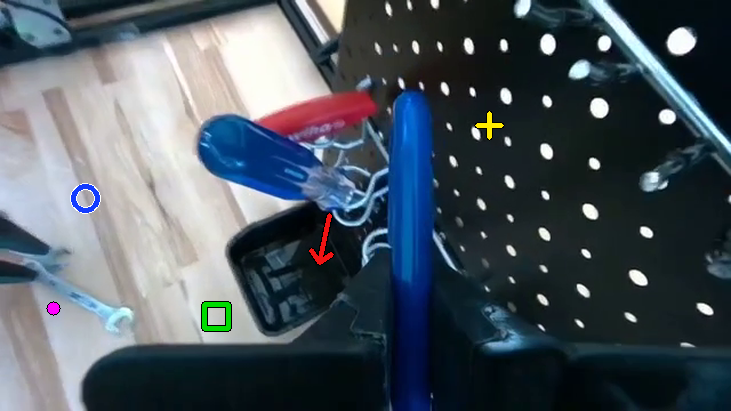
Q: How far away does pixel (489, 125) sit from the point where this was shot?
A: 159 mm
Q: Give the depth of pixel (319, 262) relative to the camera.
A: 387 mm
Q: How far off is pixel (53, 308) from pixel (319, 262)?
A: 277 mm
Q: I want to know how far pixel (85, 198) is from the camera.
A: 421 mm
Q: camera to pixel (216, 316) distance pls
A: 403 mm
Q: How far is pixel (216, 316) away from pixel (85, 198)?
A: 207 mm
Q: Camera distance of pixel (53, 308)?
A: 376 mm
